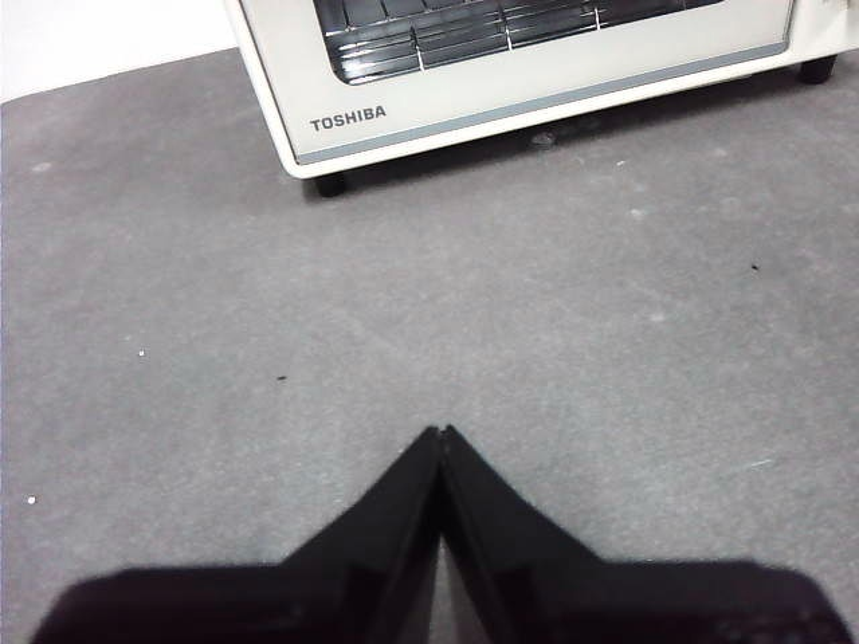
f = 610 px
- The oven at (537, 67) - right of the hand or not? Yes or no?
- yes
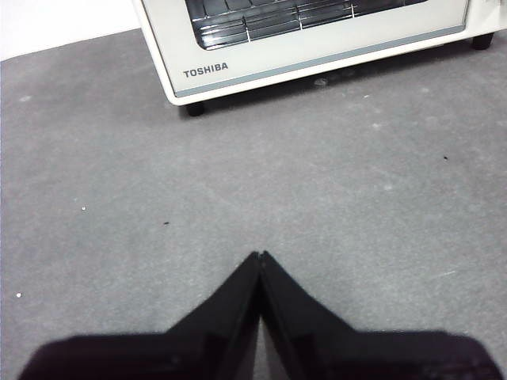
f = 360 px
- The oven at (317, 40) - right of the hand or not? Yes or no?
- yes
